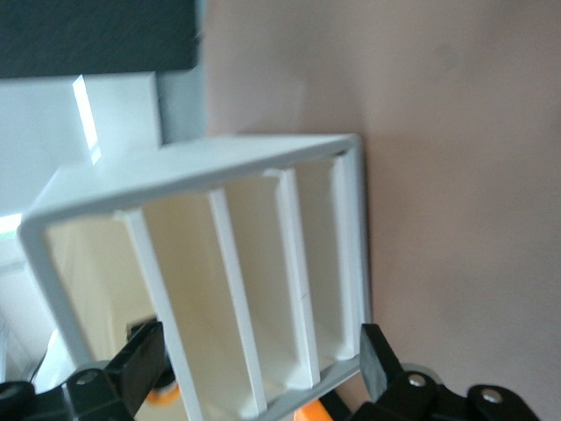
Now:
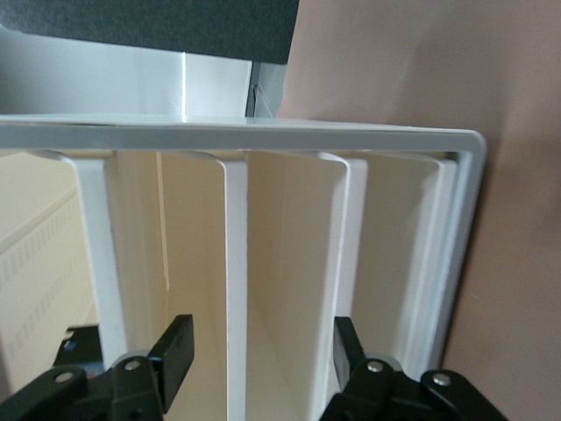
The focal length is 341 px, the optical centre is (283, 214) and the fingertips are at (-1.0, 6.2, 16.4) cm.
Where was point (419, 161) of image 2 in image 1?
[324, 159]
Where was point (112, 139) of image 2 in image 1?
[145, 195]
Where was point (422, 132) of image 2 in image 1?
[321, 143]
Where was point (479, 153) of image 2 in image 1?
[358, 146]
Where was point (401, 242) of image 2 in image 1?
[327, 213]
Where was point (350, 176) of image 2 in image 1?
[285, 181]
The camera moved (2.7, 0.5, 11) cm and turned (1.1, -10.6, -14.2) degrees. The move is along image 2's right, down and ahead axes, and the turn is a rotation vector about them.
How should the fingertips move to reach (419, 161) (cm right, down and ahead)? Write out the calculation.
Match in image 1: (324, 159)
Lens distortion: small
Without the rotation = (324, 159) rotated by (-1.1, 10.6, 14.2) degrees = (402, 184)
Disparity in y = 184 - 161 = 23 px
Pixels from centre = 184 - 214 = -30 px
Depth = (focal length * move down - pixels from centre * move ahead) / disparity = (341 * 0.5 - (-30) * 11) / 23 = (170.5 - (-330)) / 23 = 500.5 / 23 = 21.8 cm
Right of the camera = (x - centre x) * depth / focal length = (419 - 283) * 21.8 / 341 = 8.7 cm
Down from the camera = (y - centre y) * depth / focal length = (161 - 214) * 21.8 / 341 = -3.4 cm
From the fingertips = (right, down, depth) - fingertips = (8.7, -3.4, 21.8) - (-1.0, 6.2, 16.4) = (9.7, -9.6, 5.4) cm
Would the fingertips close on that exact spot? no
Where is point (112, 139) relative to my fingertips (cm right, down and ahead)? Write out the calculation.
Match in image 1: (145, 195)
Lens distortion: small
Without the rotation = (145, 195) rotated by (-1.1, 10.6, 14.2) degrees = (221, 178)
Disparity in x = 221 - 112 = 109 px
Pixels from centre = 221 - 283 = -62 px
Depth = (focal length * move right - pixels from centre * move ahead) / disparity = (341 * 2.7 - (-62) * 11) / 109 = (920.7 - (-682)) / 109 = 1602.7 / 109 = 14.7 cm
Right of the camera = (x - centre x) * depth / focal length = (112 - 283) * 14.7 / 341 = -7.4 cm
Down from the camera = (y - centre y) * depth / focal length = (139 - 214) * 14.7 / 341 = -3.2 cm
From the fingertips = (right, down, depth) - fingertips = (-7.4, -3.2, 14.7) - (-1.0, 6.2, 16.4) = (-6.4, -9.4, -1.7) cm
Would the fingertips close on that exact spot? no
